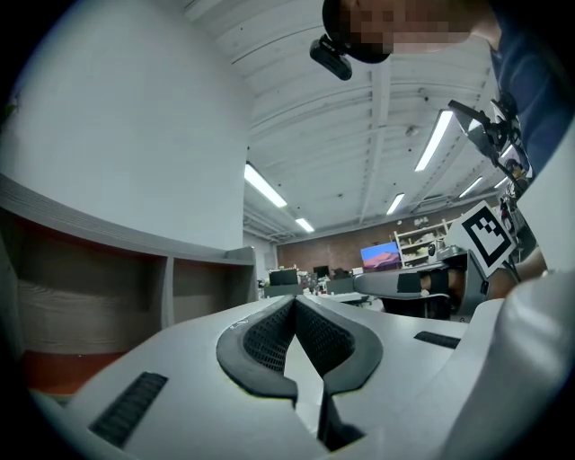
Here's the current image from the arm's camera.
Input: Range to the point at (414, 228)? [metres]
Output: around 3.78 m
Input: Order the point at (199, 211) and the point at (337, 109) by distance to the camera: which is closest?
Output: the point at (199, 211)
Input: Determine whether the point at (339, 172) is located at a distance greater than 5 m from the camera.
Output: no
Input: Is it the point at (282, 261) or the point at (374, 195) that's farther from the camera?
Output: the point at (282, 261)
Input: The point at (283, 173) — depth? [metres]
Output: around 2.34 m
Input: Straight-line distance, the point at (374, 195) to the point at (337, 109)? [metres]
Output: around 2.66 m
